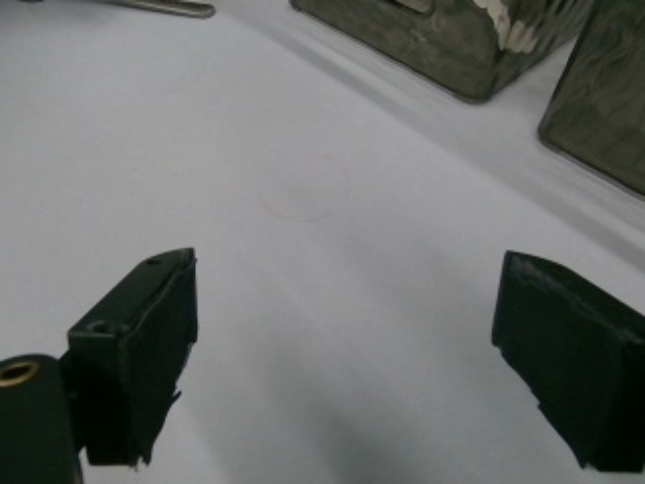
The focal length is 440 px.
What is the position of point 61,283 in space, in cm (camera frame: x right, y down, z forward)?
(-10.5, 1.7, 17.1)

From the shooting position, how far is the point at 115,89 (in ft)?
0.789

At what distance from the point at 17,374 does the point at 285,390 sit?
92mm

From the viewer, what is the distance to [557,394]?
8.0 centimetres

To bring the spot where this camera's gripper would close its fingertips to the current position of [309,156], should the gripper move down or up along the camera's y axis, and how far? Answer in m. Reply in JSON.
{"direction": "up", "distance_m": 0.046}

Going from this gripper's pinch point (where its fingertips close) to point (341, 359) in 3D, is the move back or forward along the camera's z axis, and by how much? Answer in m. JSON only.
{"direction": "forward", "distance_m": 0.034}

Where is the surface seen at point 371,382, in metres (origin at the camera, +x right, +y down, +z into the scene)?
(0.016, 0.045, 0.142)

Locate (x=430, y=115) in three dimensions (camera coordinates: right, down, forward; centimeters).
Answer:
(5.1, -6.0, 21.0)

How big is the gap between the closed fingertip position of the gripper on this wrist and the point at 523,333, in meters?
0.045

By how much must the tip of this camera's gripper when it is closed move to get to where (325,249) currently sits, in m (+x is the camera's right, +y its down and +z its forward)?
(-0.002, -0.004, 0.059)

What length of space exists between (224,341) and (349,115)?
123 mm

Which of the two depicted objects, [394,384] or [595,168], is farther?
[595,168]

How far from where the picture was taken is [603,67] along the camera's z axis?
16.3 cm

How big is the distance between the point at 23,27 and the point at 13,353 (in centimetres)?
24.7

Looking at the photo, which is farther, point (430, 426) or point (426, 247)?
point (426, 247)

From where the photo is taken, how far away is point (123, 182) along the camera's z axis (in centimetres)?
20.0

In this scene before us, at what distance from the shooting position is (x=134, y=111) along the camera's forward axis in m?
0.228

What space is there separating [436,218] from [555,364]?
10.1 cm

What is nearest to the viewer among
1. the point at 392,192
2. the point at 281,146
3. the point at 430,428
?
the point at 430,428

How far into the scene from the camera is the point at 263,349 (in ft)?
0.493

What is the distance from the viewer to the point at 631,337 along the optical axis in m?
0.065

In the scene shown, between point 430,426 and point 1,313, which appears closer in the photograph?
point 430,426

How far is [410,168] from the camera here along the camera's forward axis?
0.192 m

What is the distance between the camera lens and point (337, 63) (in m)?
0.238

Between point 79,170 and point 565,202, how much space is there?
216 millimetres

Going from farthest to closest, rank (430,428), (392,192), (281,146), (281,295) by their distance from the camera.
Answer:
(281,146), (392,192), (281,295), (430,428)

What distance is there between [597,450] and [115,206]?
188mm
